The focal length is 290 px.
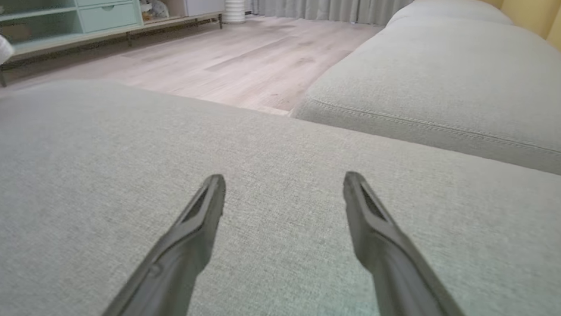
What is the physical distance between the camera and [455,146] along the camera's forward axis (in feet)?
1.320

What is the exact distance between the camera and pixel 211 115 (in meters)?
0.337

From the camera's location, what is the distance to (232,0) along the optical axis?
3.005 meters

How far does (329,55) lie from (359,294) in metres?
2.103

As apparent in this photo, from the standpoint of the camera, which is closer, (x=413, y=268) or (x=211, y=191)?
(x=413, y=268)

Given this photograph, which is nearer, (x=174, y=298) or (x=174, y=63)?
(x=174, y=298)

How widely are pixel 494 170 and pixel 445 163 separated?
0.045m

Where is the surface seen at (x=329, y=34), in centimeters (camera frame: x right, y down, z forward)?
(44.3, -113.0, 267.2)

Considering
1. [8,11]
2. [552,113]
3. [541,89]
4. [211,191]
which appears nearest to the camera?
[211,191]

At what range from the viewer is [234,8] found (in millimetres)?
3055

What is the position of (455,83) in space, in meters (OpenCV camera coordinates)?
(0.283, -0.120, 0.471)

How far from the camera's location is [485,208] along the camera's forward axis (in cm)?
19.7

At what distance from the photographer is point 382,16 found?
315.9 centimetres

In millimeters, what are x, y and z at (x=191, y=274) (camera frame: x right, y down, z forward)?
(-23, 30, 76)

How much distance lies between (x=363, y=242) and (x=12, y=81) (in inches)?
85.74

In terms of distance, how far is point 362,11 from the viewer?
10.568 ft

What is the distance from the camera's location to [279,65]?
1823 mm

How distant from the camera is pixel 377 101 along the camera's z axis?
1.509 feet

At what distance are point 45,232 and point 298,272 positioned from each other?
154mm

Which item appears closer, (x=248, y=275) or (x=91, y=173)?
(x=248, y=275)

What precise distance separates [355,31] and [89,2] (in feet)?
7.202

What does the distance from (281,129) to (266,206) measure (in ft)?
0.434

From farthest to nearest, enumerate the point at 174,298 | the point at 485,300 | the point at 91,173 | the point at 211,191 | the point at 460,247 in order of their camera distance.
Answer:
the point at 91,173 → the point at 460,247 → the point at 485,300 → the point at 211,191 → the point at 174,298
